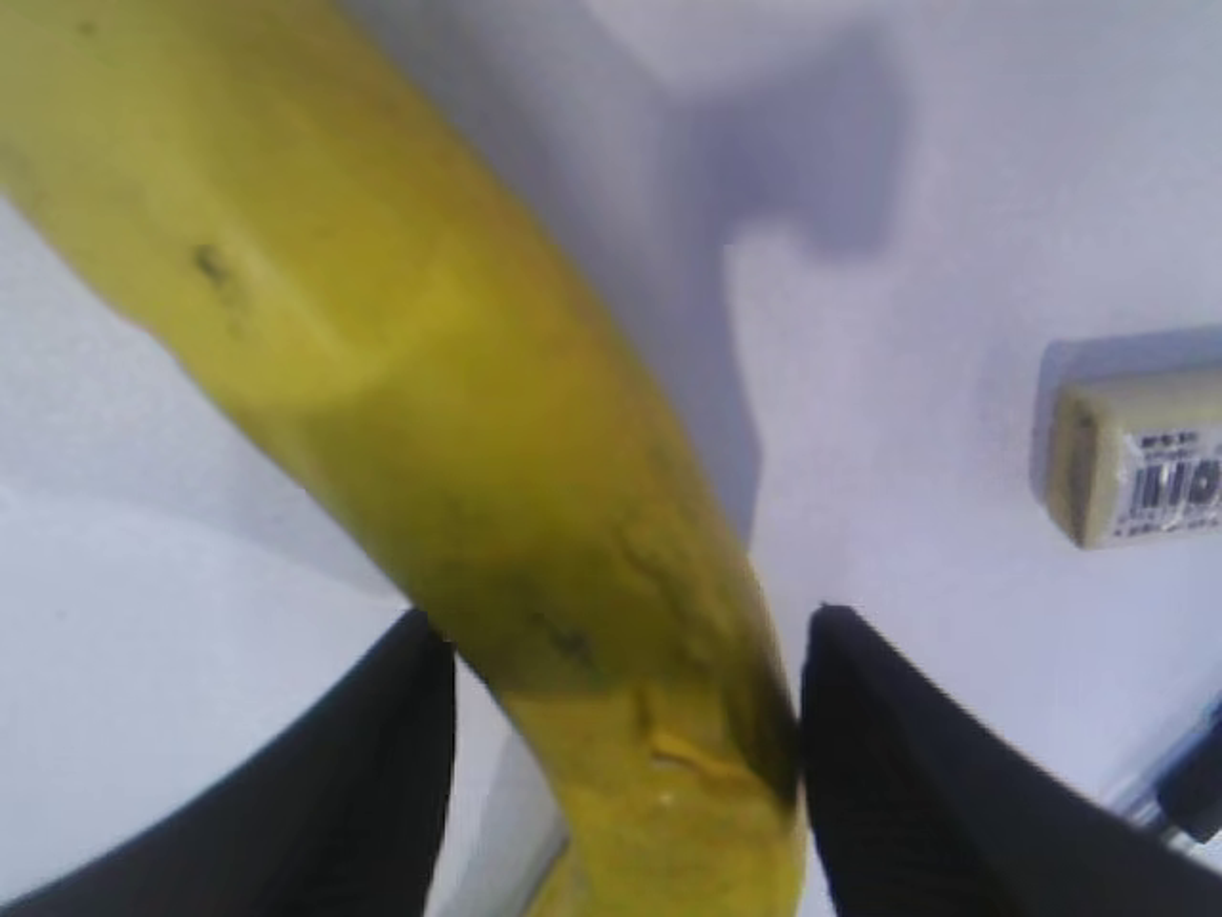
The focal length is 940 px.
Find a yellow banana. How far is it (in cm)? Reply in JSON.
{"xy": [478, 423], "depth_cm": 8.2}
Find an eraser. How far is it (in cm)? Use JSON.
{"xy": [1137, 459], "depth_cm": 12.3}
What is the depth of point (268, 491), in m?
0.126
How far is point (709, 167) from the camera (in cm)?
11.3
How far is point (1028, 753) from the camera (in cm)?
16.2
